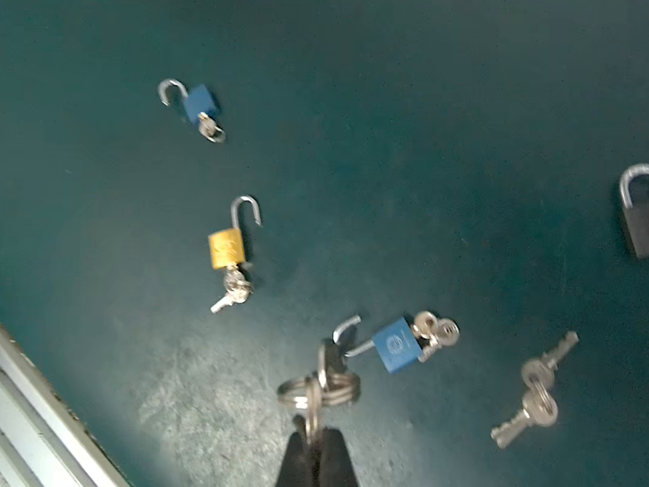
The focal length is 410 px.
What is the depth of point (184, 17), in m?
0.379
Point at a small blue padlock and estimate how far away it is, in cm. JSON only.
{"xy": [200, 107], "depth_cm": 33.6}
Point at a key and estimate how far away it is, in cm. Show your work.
Pixel: (541, 411)
Edges: (503, 448), (550, 396)
Apparent span = √((550 - 503)² + (448 - 396)²) = 70 px
Actual span ≈ 3.9 cm
Depth = focal length · actual span / apparent span = 410 · 3.9 / 70 = 22.8 cm
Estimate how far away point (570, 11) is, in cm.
28.9
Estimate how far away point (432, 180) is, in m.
0.284
